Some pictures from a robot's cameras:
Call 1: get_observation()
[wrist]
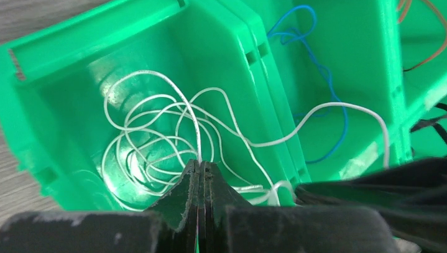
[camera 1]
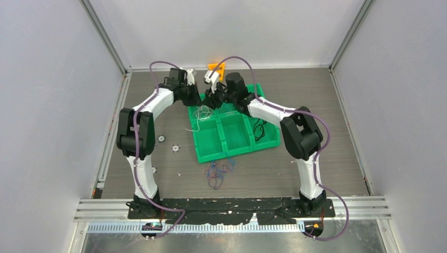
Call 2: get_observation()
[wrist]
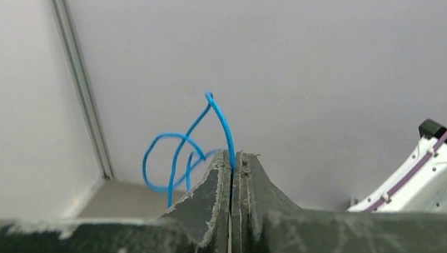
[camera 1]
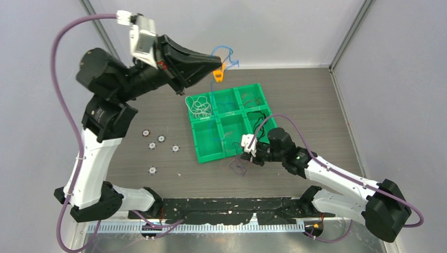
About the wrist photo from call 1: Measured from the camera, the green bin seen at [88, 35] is 0.137 m away.
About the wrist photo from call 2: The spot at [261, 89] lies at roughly 0.858 m from the camera.
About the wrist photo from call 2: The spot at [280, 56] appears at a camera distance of 0.803 m.
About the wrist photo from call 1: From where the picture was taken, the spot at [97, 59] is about 0.171 m away.
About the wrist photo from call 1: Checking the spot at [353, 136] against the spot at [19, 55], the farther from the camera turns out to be the spot at [353, 136].
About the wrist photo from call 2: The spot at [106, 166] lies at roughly 1.126 m from the camera.
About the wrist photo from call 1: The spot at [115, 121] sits 0.188 m from the camera.
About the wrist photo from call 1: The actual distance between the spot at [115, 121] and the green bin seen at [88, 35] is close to 0.068 m.
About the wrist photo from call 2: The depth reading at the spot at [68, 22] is 0.902 m.
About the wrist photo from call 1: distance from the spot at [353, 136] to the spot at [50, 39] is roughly 0.234 m
